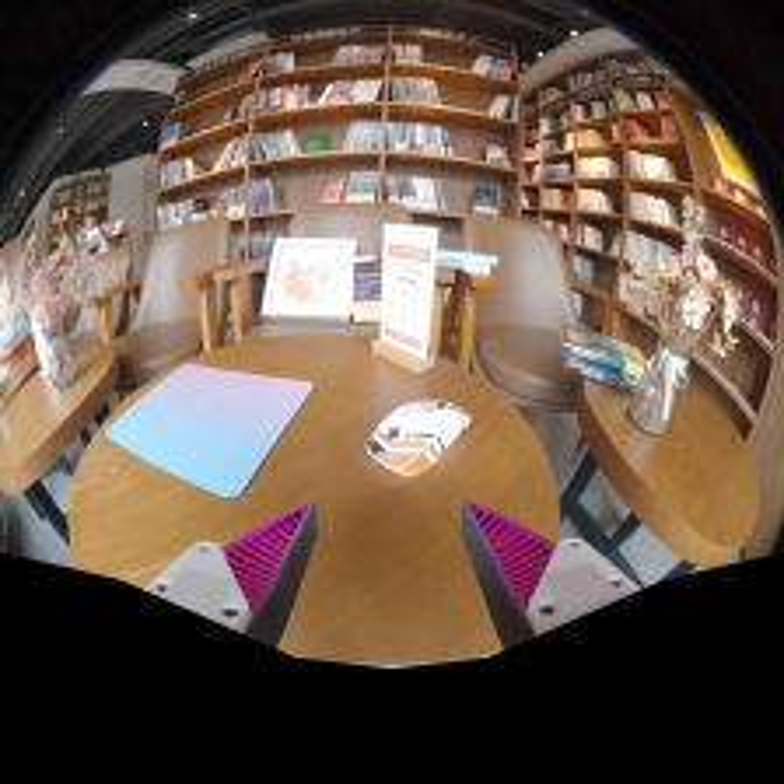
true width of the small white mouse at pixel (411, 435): 0.062 meters
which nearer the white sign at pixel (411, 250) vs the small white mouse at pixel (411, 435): the small white mouse
